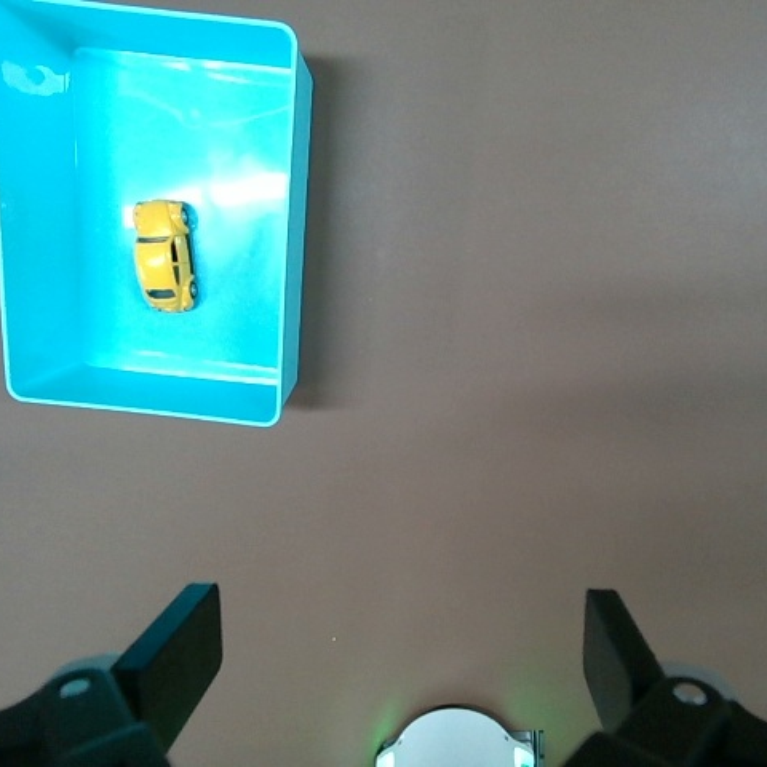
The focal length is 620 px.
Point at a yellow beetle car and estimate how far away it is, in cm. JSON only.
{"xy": [166, 275], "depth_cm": 57.1}
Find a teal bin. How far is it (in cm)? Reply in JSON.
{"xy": [120, 104], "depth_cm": 57.8}
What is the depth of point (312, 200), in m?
0.595
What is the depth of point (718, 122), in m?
0.576
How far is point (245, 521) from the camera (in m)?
0.672
